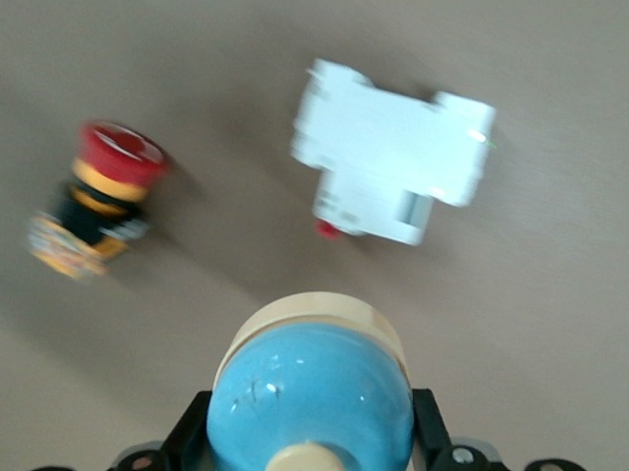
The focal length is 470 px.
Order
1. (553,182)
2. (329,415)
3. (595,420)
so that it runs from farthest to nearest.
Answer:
1. (595,420)
2. (553,182)
3. (329,415)

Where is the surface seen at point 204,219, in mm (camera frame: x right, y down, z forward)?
(-59, -9, 257)

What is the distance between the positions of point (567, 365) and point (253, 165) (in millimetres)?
197

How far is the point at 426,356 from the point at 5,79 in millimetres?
269

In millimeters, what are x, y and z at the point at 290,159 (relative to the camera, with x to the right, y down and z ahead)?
(-12, -39, 241)

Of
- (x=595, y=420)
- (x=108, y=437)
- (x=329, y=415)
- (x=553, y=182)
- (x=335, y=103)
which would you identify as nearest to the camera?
(x=329, y=415)

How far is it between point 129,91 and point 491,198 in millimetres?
192

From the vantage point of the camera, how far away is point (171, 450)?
0.121m

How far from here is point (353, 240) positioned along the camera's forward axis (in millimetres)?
246

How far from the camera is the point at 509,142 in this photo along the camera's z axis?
8.66 inches

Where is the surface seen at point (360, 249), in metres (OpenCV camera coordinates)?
(0.024, 0.007, 0.246)

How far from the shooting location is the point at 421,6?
213mm

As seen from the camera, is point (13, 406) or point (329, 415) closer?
point (329, 415)

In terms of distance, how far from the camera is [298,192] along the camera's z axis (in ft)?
0.802

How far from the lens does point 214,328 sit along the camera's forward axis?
0.893 ft

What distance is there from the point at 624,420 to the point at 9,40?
38.3cm

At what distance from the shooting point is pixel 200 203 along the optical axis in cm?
25.5

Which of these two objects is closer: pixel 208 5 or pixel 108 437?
pixel 208 5

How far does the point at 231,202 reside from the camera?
25.2cm

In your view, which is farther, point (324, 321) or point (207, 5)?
point (207, 5)

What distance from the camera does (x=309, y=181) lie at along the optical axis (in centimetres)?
24.2

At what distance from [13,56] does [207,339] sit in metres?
0.181

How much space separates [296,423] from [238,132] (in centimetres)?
16.5
